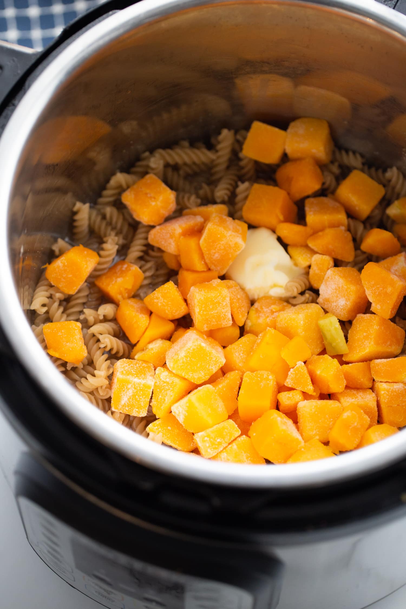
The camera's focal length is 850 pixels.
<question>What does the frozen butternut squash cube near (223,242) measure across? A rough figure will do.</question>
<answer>The estimated width of the frozen butternut squash cube near (223,242) is 28 millimetres.</answer>
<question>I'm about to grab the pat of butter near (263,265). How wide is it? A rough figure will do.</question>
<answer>The pat of butter near (263,265) measures 36 millimetres across.</answer>
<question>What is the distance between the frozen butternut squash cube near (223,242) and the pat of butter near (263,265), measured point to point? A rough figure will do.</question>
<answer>distance from the frozen butternut squash cube near (223,242) to the pat of butter near (263,265) is roughly 31 millimetres</answer>
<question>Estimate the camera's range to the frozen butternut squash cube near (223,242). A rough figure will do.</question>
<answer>The frozen butternut squash cube near (223,242) lies at roughly 437 millimetres from the camera.</answer>
